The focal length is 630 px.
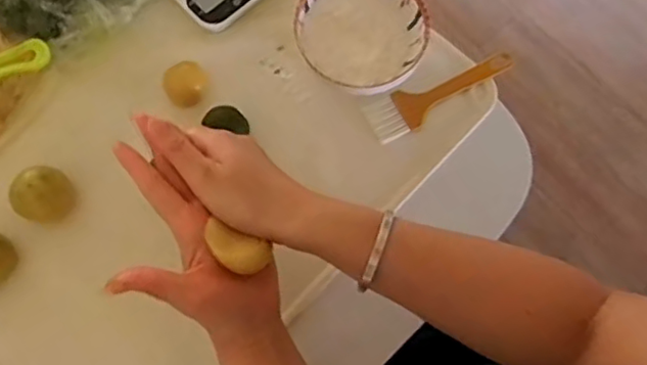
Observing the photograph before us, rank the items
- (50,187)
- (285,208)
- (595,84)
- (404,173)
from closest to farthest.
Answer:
(285,208)
(50,187)
(404,173)
(595,84)

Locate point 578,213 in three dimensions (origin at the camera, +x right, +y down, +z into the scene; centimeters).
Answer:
(55.6, 6.7, 138.1)

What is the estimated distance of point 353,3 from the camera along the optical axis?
567 mm

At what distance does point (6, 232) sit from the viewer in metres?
0.550

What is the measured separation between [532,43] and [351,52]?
1.030 m

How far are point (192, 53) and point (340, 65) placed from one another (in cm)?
14.3

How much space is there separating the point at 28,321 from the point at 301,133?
27.9 centimetres

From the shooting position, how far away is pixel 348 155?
22.75 inches

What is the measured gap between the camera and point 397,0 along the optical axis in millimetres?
574

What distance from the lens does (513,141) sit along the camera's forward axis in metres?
0.585

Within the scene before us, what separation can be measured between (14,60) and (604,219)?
3.909 ft

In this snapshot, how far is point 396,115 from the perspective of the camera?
1.912 feet

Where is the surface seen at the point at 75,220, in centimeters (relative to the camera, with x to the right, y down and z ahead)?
(-22.0, 3.3, 56.3)

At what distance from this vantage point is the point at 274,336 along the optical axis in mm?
449

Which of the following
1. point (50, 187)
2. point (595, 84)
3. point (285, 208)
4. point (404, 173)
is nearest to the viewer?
point (285, 208)

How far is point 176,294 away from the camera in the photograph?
1.345 ft

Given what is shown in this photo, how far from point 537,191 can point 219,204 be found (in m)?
1.048

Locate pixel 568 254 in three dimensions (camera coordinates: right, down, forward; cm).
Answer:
(54.1, 15.8, 139.7)

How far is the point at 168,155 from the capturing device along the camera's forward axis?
1.470ft

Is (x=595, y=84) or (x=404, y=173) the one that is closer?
(x=404, y=173)

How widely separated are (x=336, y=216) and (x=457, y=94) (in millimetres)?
222

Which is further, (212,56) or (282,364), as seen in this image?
(212,56)
